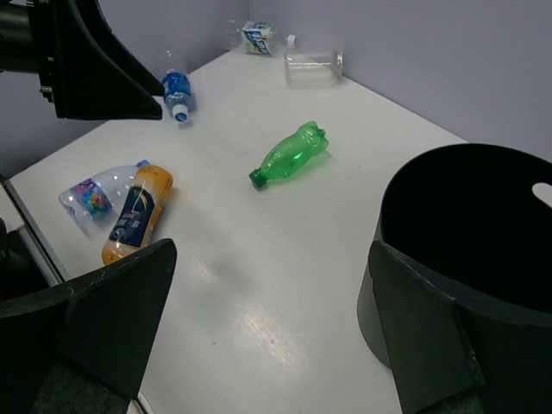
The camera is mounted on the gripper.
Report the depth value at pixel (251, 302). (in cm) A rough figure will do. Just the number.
51
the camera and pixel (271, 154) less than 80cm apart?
yes
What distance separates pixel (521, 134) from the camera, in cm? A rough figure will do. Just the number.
58
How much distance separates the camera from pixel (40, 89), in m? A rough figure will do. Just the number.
0.28
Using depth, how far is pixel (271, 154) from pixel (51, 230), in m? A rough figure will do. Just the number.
0.42
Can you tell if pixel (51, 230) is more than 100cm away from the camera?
no
